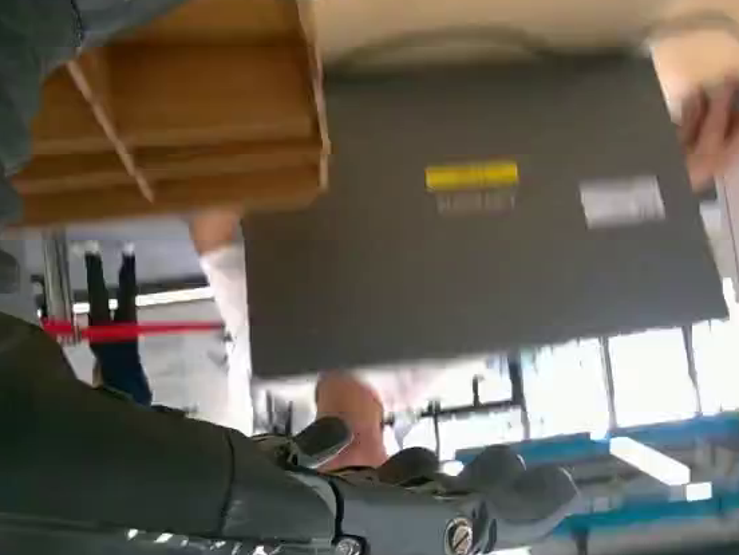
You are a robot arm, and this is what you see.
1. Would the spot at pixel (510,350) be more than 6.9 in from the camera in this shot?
yes
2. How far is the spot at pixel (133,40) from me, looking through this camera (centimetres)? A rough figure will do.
Seen from the camera, the spot at pixel (133,40) lies at a depth of 31 cm.
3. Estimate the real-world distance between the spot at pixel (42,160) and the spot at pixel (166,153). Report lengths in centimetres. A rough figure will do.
The spot at pixel (166,153) lies at a distance from the spot at pixel (42,160) of about 6 cm.
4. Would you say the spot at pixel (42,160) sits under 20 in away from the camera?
yes
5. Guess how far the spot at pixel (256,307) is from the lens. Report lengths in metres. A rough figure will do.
The depth of the spot at pixel (256,307) is 0.42 m.
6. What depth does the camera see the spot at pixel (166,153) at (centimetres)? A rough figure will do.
Relative to the camera, the spot at pixel (166,153) sits at a depth of 31 cm.
